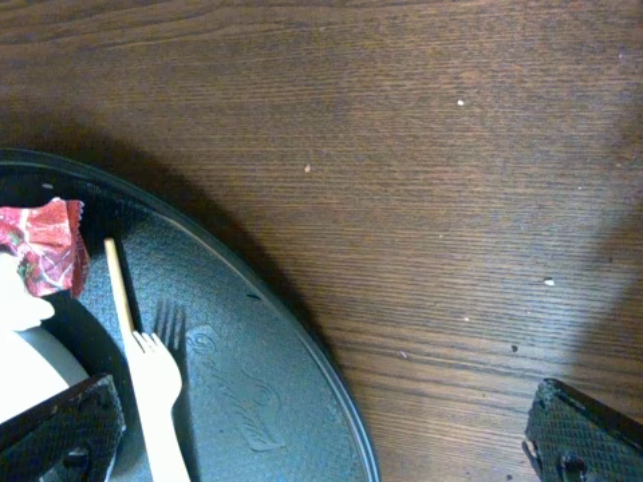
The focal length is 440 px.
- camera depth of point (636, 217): 15 cm
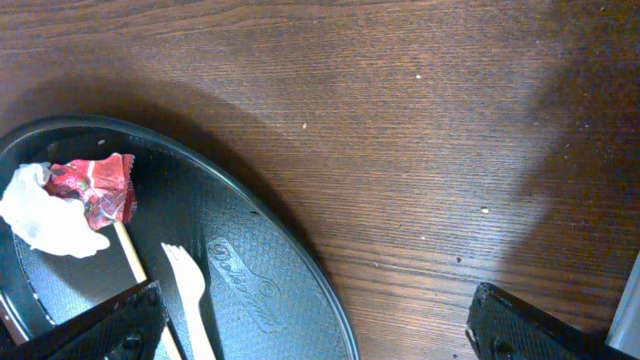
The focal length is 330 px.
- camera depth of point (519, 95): 15 cm
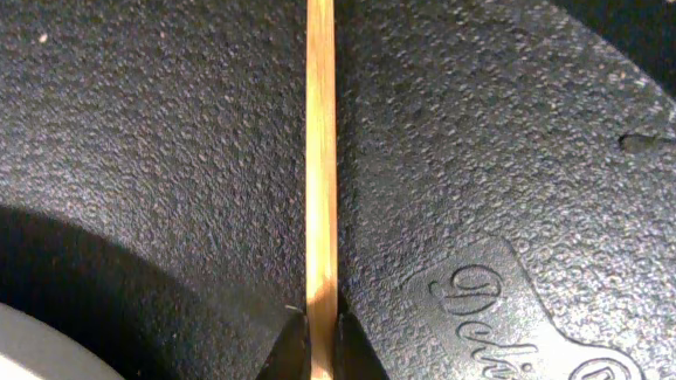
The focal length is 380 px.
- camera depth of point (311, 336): 9 cm
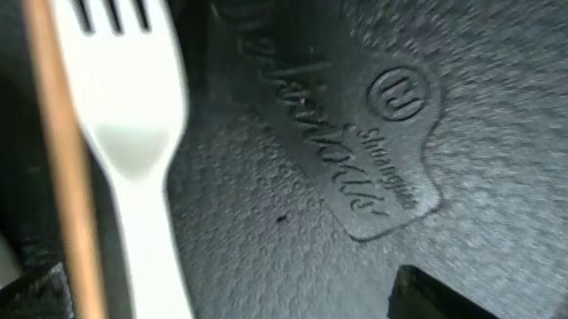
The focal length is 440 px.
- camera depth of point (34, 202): 11 cm
